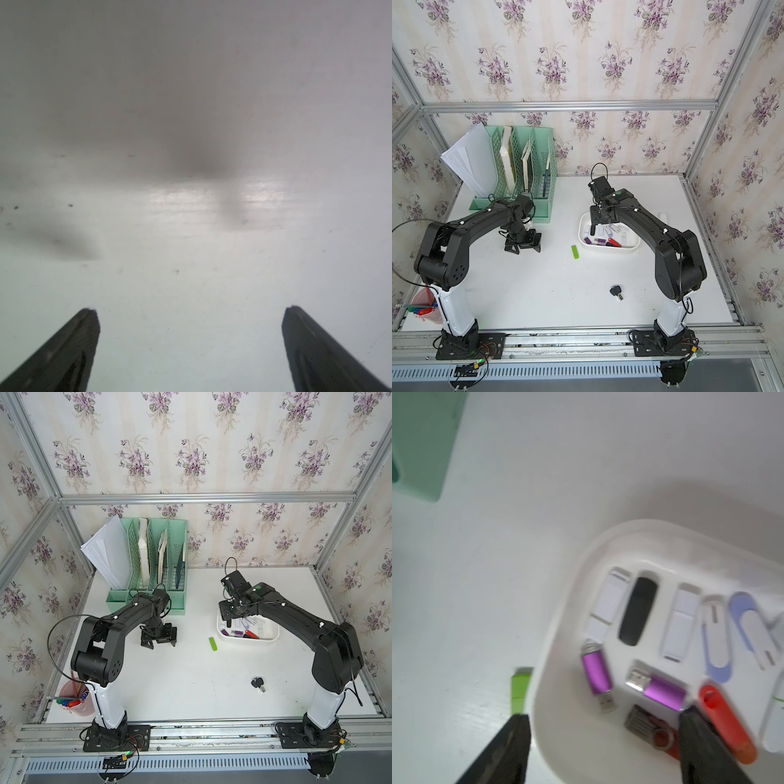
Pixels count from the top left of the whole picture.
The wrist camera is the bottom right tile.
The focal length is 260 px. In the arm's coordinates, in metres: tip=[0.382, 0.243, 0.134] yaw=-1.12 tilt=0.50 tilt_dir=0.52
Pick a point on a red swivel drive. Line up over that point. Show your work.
Red swivel drive: pixel (652, 732)
Going straight down, the gripper lands at: (602, 651)
Offset right in the picture ≈ 0.041 m
Offset up in the picture ≈ -0.059 m
Picture right, in the arm's axes = (cos(yaw), sin(yaw)) = (cos(-1.12), sin(-1.12)) = (0.436, -0.900)
Picture up, in the arm's axes = (-sin(yaw), cos(yaw)) = (0.900, 0.436)
Move = offset right × picture right + offset up × picture up = 0.041 × (0.436, -0.900) + (-0.059) × (0.900, 0.436) = (-0.035, -0.063) m
New position = tip + move = (0.382, 0.243) + (-0.035, -0.063) = (0.347, 0.180) m
Distance to move = √((-0.035)² + (-0.063)²) = 0.072 m
Already lined up (within 0.02 m)? 0.072 ≥ 0.02, so no
